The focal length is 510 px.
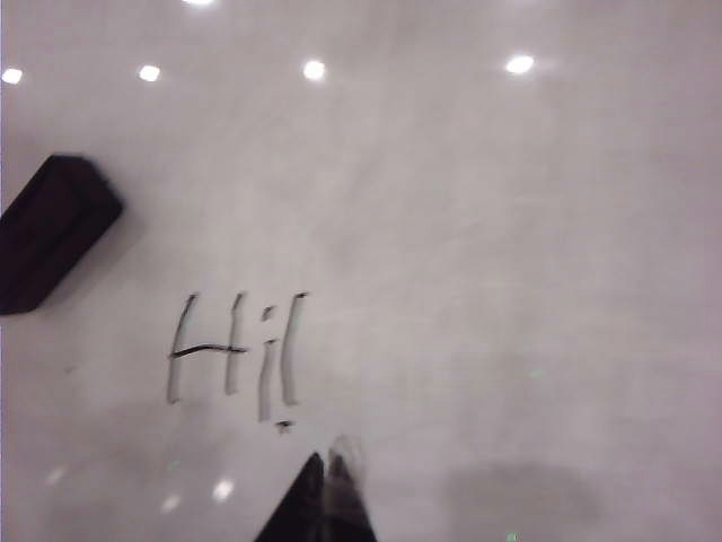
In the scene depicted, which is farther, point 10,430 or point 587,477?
point 10,430

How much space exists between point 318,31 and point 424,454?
0.268 meters

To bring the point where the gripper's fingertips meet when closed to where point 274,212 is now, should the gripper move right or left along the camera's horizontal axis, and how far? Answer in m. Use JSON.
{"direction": "left", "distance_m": 0.050}

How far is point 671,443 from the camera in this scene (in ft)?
0.892

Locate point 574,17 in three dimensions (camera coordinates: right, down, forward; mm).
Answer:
(113, -137, 280)

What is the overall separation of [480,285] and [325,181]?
0.113m

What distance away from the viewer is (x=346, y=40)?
1.032ft

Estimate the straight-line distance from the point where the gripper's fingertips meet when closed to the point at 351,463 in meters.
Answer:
0.244

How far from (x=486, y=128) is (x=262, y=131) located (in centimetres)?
14.0

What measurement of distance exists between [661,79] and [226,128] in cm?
25.5

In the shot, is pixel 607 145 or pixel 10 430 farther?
pixel 10 430

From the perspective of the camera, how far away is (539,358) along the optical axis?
289 millimetres

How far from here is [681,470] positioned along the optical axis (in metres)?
0.271

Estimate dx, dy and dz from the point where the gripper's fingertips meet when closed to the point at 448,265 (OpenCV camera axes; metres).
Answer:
(0.056, -0.039, 0.203)

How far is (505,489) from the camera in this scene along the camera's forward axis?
0.299 meters

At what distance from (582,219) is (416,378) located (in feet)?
0.430

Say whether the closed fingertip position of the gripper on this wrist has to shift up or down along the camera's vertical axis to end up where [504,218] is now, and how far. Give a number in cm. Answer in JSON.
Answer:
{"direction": "up", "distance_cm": 6.6}

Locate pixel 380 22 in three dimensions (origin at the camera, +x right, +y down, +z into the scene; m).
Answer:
(0.008, -0.148, 0.309)

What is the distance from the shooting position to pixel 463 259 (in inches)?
11.68

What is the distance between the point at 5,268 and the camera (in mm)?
362

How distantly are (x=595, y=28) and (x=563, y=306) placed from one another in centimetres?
15.0

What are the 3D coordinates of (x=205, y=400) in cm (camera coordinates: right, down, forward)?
(-11.0, 8.9, 35.0)

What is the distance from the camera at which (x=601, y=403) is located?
0.920 ft

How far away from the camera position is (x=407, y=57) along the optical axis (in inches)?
12.02
